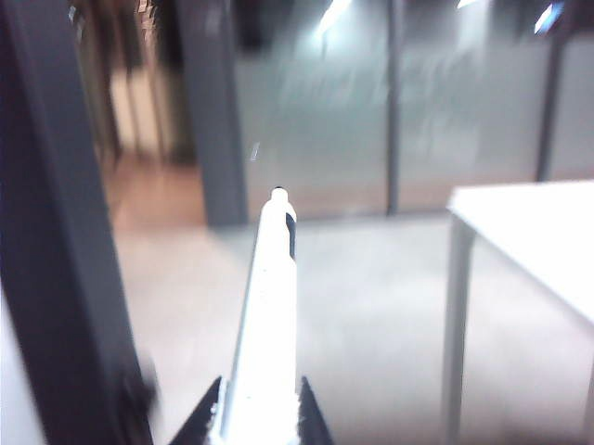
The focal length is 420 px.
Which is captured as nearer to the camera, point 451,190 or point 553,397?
point 553,397

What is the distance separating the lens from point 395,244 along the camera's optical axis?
8.581 feet

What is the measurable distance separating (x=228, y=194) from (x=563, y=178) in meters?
2.316

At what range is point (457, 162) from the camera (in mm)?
2898

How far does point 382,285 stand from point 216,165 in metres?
1.255

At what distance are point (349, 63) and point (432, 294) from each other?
4.816 ft

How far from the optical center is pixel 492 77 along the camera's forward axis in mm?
2713

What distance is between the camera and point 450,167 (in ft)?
9.533

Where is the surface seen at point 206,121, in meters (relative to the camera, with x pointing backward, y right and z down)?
(-2.527, -0.573, -0.595)

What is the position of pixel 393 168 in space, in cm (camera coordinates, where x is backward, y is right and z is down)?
(-285.7, 61.4, -35.9)

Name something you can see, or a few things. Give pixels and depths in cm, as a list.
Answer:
- white table (529, 233): 69.6 cm
- slim light-grey marker pen (270, 307): 11.1 cm
- dark pillar (56, 233): 13.4 cm

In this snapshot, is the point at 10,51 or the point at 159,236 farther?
the point at 159,236

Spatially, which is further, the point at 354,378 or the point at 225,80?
the point at 225,80

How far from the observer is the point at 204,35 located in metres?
2.370

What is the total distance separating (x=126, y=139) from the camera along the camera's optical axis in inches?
112.39

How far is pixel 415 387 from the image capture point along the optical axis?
56.43 inches

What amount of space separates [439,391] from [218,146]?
1836 mm

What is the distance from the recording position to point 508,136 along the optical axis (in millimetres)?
2850
